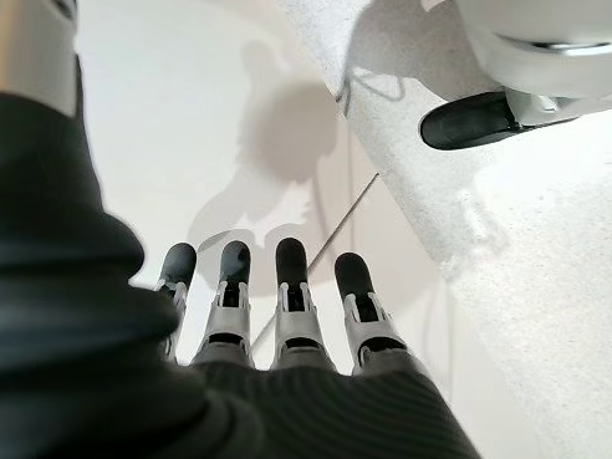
point x=608, y=357 depth:
621 millimeters.
point x=253, y=18 distance to camera:
373 millimeters.
camera-to-point x=530, y=338 distance:
638 millimeters.
